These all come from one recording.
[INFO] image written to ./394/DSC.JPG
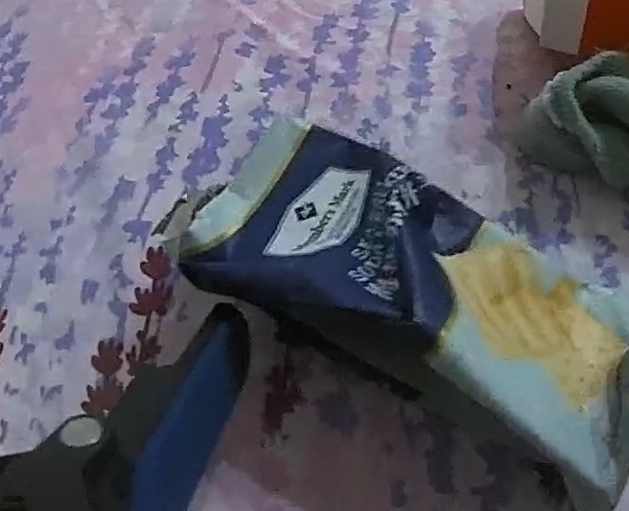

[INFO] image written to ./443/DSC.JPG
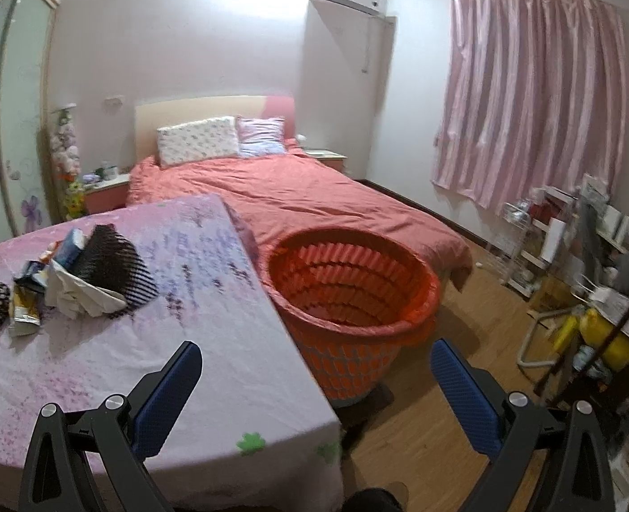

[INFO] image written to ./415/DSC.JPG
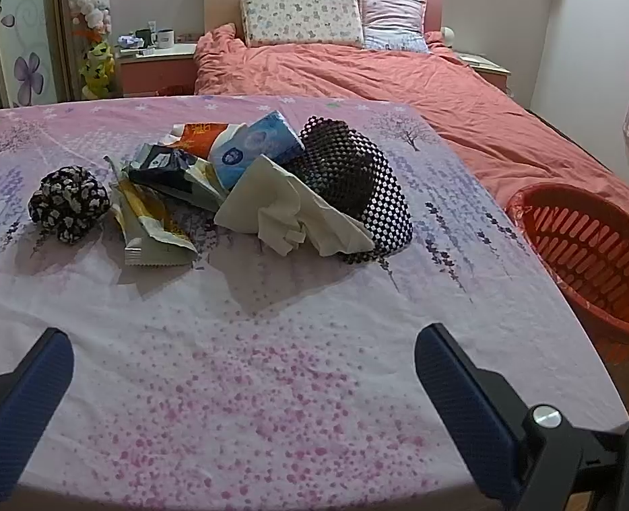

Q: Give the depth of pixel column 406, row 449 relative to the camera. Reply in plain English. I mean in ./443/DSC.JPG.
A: That's 74.7cm.
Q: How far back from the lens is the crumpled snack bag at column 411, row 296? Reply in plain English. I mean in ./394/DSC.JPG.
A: About 10.3cm from the camera.
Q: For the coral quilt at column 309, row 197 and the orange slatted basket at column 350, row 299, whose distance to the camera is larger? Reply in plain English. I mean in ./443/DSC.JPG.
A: The more distant is the coral quilt.
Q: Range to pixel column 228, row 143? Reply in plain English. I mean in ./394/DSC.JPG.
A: That's 16.6cm.
